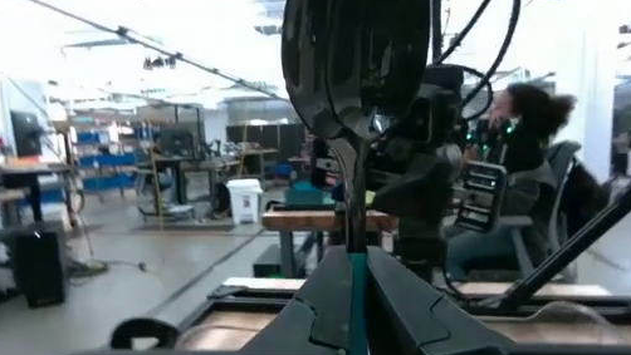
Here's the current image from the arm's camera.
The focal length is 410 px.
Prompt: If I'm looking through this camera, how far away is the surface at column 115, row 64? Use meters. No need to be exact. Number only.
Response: 5.56

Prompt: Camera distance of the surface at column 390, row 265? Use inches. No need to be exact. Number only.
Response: 4

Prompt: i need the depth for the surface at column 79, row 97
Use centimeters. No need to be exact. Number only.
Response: 554

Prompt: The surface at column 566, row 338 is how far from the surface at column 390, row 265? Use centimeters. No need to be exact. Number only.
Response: 65

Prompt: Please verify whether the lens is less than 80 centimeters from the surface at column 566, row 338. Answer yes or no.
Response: yes

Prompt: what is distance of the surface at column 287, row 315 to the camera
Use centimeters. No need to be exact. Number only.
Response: 7

